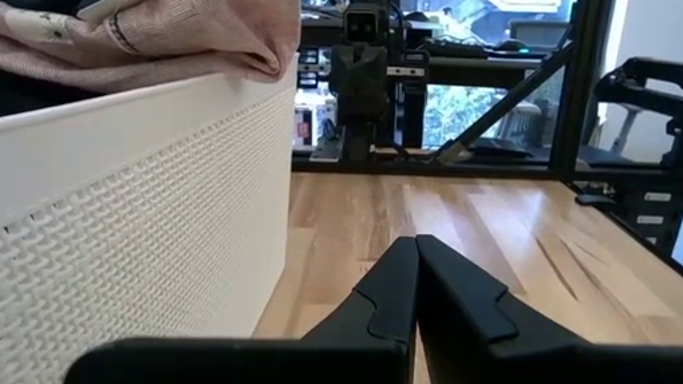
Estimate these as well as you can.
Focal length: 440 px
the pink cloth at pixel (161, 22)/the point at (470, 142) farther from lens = point at (470, 142)
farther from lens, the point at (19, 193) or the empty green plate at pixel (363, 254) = Empty green plate not visible.
